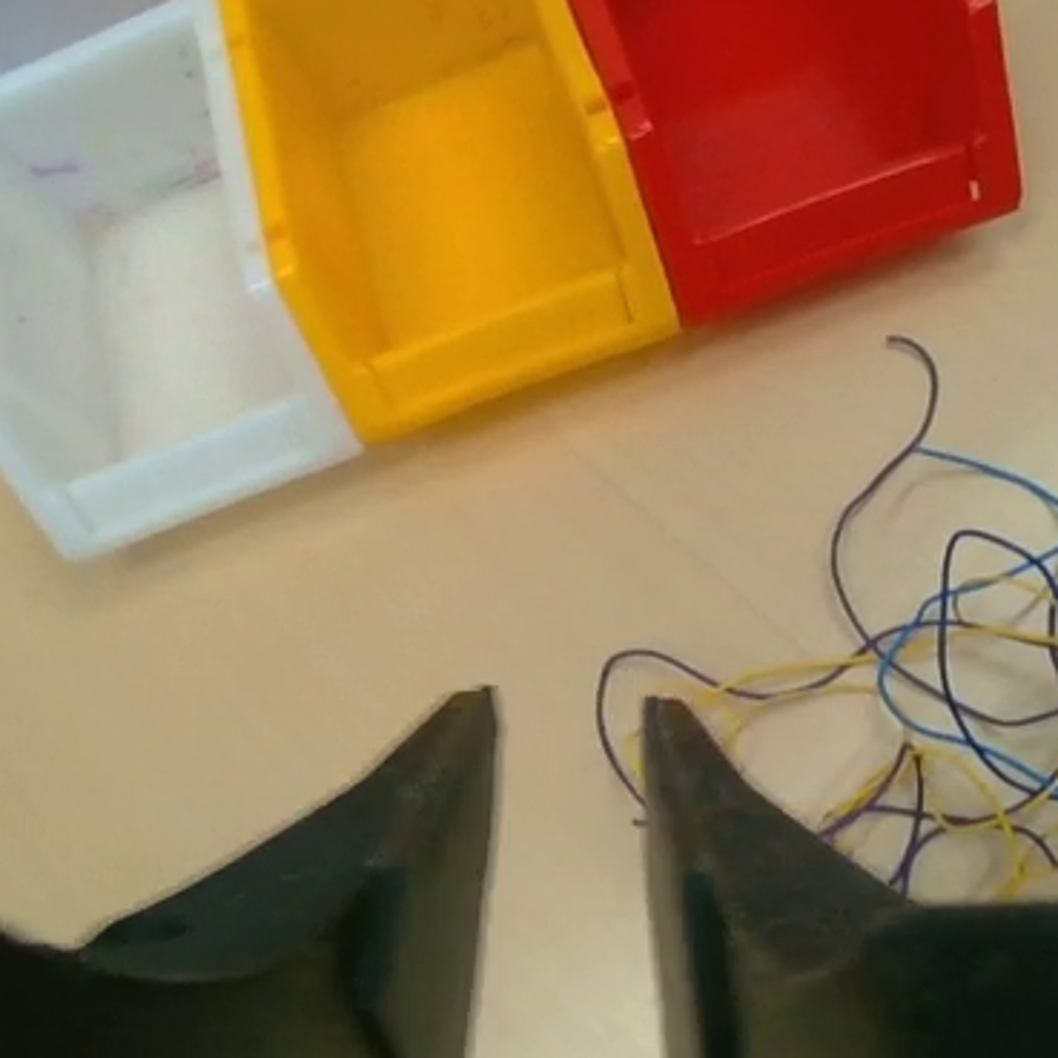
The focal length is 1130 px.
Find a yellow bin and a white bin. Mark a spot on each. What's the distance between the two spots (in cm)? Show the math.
Yellow bin: pixel (460, 239), depth ≈ 44.4 cm
White bin: pixel (139, 377), depth ≈ 46.3 cm
Difference across the image ≈ 14.5 cm
Depth difference = 46.3 - 44.4 = 1.9 cm
Total distance = √(difference across the image² + depth difference²) = √(14.5² + 1.9²) = 14.6 cm
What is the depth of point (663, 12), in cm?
45.4
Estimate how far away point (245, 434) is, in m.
0.386
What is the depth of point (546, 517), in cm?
40.5
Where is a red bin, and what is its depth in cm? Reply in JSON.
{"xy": [795, 44], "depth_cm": 43.8}
